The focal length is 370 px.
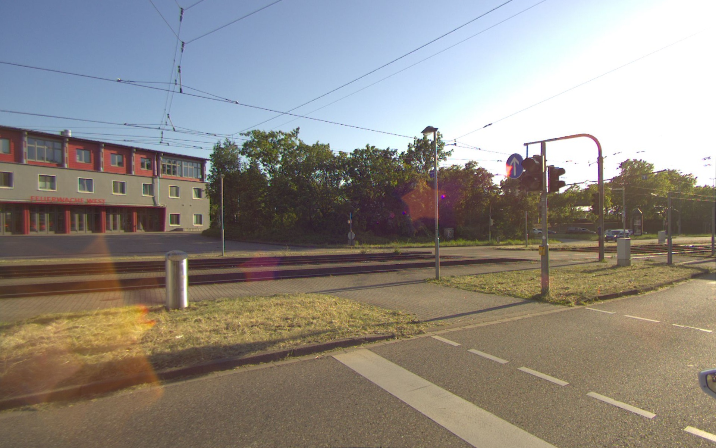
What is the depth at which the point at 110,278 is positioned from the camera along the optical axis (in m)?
11.1

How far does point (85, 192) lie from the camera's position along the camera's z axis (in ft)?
159

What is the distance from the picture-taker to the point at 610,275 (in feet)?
36.9

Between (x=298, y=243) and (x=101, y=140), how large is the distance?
1324 inches

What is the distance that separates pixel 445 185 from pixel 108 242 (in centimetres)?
4106

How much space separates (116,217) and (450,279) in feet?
183

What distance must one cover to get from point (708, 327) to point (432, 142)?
7.41 metres

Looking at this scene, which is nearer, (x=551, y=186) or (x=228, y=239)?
(x=551, y=186)

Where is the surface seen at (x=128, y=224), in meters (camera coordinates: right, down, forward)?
(-33.71, -0.28, 53.37)

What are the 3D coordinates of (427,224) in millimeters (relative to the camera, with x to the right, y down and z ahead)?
(9432, -283, 52146)

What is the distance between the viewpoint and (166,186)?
57616mm

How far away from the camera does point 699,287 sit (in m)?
9.65

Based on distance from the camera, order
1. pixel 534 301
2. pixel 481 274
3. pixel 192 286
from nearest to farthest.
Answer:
pixel 534 301
pixel 192 286
pixel 481 274

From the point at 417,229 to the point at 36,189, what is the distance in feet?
155

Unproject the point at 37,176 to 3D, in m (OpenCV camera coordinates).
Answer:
(-39.23, -5.80, 44.48)

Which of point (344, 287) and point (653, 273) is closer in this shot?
point (344, 287)

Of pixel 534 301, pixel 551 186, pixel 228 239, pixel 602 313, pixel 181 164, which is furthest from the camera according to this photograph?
pixel 181 164

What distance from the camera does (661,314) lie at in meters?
6.44

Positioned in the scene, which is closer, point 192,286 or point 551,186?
point 551,186

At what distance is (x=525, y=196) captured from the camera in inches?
2327

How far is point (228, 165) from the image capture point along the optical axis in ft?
152

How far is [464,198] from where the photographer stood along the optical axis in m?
56.3

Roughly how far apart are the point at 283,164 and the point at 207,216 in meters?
19.0
